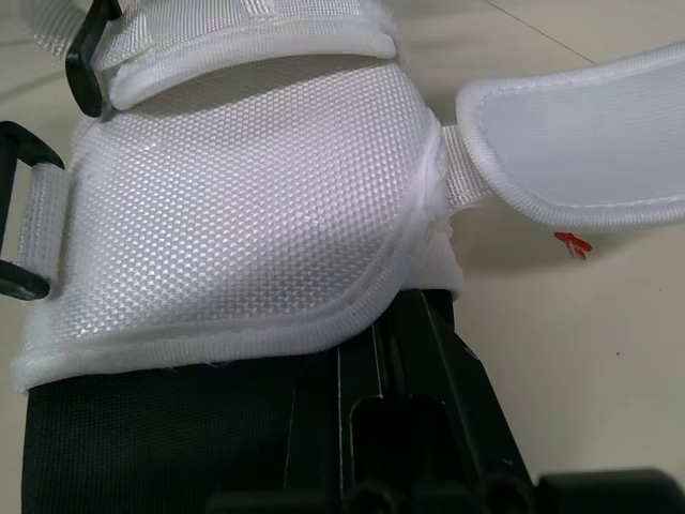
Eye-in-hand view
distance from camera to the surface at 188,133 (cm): 8.5
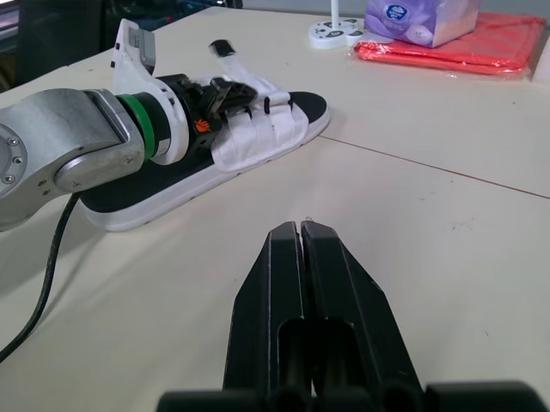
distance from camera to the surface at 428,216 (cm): 24.4
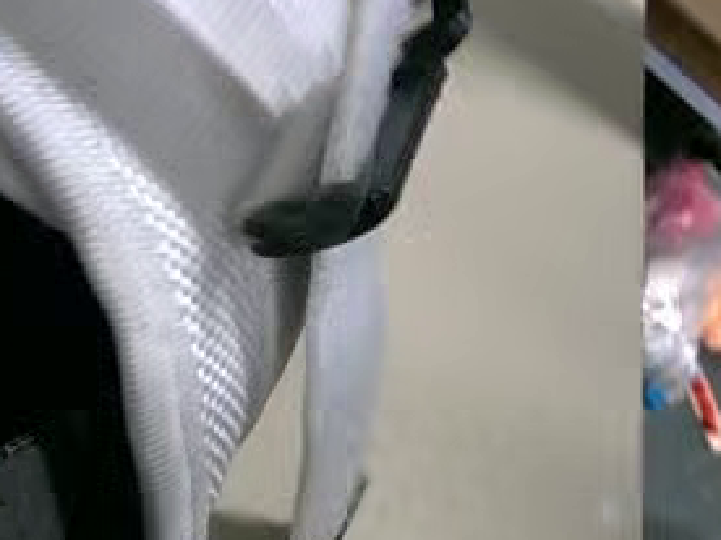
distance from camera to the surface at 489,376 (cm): 19.2
